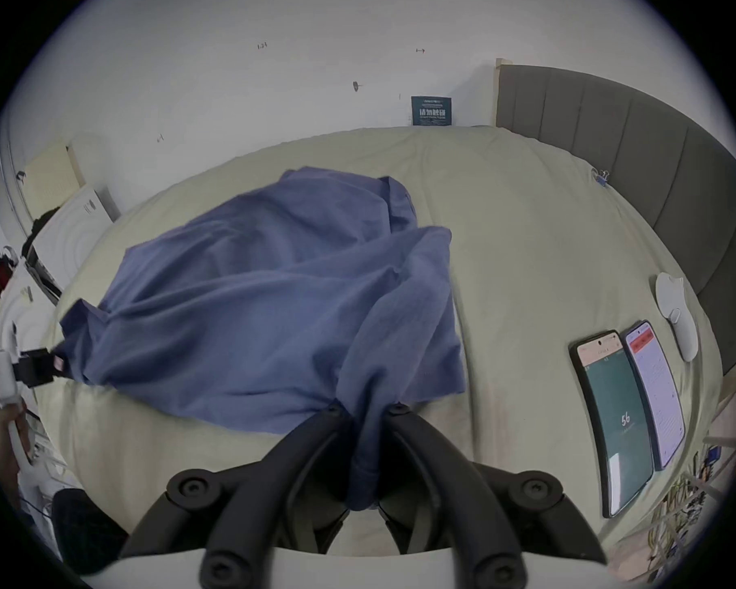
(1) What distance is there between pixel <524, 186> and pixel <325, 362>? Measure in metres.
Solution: 0.40 m
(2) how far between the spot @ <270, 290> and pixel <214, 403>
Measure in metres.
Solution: 0.10 m
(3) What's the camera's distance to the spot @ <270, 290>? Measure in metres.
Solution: 0.18 m
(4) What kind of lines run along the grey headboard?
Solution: Vertical seams
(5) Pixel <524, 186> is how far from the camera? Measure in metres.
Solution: 0.30 m
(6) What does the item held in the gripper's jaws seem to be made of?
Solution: Soft fabric
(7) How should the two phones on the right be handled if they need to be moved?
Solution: Grip each one gently by its edges and avoid pressing on the screen.
